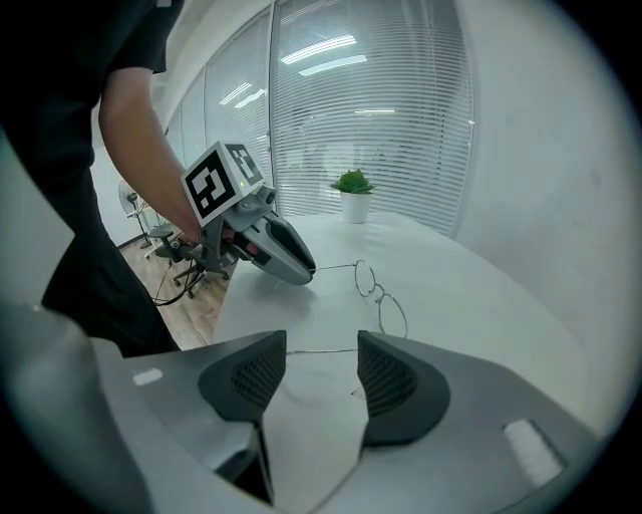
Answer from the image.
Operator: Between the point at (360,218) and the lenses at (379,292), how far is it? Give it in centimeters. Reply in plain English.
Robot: Estimated: 33.3 centimeters.
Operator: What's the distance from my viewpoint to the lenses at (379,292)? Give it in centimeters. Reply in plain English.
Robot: I'd estimate 22.7 centimeters.
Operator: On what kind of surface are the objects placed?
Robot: The objects are on a smooth white table.
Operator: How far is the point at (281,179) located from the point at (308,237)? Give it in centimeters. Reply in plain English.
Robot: That's roughly 79.6 centimeters.
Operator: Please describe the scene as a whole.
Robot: A person is holding a gripper device with a cube bearing black-and-white markers, close to a pair of thin-framed glasses. A small potted plant stands farther back, in front of windows with closed blinds. The dark-tipped jaws of another gripper are visible in the foreground.
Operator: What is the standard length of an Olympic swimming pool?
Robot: An Olympic swimming pool is 50 metres long.
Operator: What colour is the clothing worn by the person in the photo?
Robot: The person's clothing is black.
